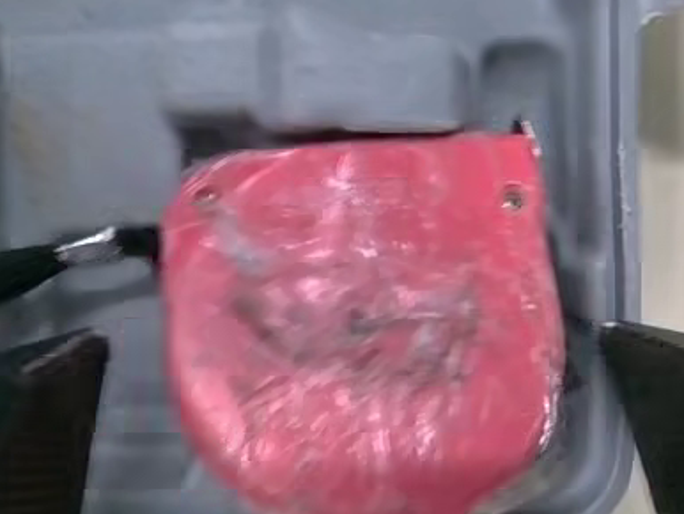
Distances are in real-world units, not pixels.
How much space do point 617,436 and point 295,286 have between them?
5.7 centimetres

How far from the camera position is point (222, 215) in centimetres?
9.2

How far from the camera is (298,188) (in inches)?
3.73

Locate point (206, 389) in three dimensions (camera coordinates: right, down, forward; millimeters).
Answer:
(-18, 17, 89)

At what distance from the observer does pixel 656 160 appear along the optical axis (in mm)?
130

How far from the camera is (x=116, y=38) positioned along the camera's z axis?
11.6 cm

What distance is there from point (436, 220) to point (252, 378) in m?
0.03

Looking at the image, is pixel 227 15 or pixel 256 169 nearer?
pixel 256 169

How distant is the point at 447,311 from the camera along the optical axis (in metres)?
0.09

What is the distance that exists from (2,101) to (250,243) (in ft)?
0.18

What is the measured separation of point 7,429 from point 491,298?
0.203 feet

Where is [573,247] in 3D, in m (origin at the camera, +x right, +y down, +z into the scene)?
(0.038, -0.002, 0.116)

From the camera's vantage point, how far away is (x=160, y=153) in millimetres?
116

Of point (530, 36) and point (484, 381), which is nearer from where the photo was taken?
point (484, 381)

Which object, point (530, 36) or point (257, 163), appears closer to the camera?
point (257, 163)

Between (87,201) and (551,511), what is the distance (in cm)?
9.0

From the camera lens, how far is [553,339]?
0.09 metres

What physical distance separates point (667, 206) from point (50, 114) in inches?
4.35

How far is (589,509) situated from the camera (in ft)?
0.34

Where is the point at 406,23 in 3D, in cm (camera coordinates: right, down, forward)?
(1.0, -3.8, 11.6)

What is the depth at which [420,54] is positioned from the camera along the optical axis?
0.11 metres
